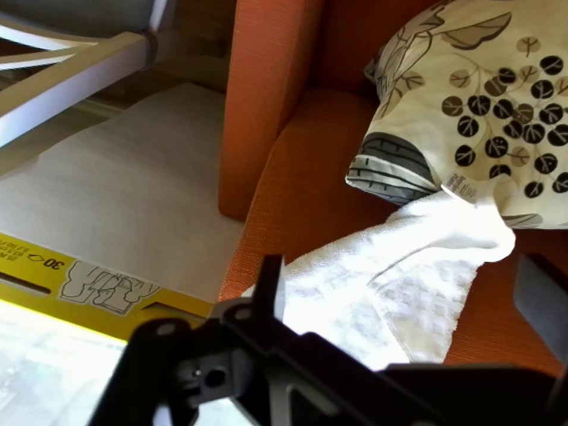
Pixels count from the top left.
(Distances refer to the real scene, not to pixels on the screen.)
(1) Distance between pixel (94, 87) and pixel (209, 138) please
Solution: 31.2 cm
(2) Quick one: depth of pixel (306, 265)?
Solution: 41.3 cm
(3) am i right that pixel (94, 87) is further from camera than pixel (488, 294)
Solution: yep
